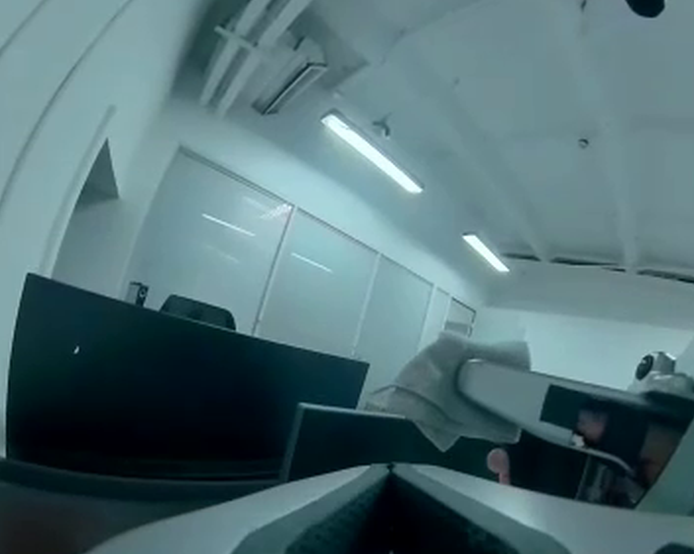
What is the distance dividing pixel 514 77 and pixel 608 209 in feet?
7.132

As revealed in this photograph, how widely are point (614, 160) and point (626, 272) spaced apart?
2646 mm

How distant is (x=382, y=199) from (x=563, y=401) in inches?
146.44

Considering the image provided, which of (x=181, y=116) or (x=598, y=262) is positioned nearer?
(x=181, y=116)

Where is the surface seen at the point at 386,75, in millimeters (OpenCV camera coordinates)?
(317, -1893, 2562)

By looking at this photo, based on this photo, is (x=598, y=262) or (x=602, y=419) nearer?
(x=602, y=419)

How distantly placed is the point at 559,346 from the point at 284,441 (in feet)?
15.866

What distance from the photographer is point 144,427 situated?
14.60 inches

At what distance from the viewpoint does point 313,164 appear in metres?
3.113

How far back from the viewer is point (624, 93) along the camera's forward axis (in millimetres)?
1611

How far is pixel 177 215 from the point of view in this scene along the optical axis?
2.366 meters

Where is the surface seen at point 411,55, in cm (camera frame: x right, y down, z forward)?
(49.5, -191.4, 227.2)

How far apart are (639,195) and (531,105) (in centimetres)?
169.4

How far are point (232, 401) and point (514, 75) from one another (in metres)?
2.899

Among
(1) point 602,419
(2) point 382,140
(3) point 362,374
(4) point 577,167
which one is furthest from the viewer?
(2) point 382,140

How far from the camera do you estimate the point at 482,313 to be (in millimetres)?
5025

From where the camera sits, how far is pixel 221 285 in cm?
257.4

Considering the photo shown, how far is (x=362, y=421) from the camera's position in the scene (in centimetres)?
26.9

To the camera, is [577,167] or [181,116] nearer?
[181,116]

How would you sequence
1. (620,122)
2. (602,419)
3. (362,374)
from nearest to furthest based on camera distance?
(602,419)
(362,374)
(620,122)

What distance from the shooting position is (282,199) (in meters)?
2.910

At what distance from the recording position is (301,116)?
3.009 m

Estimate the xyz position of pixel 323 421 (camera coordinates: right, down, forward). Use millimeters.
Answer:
(-24, 129, 248)
